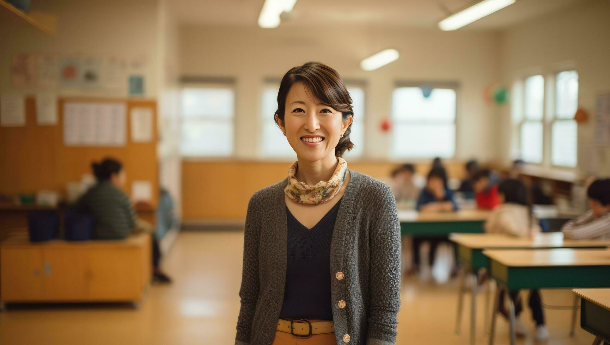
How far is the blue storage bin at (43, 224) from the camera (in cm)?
448.8
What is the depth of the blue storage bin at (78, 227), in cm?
455.5
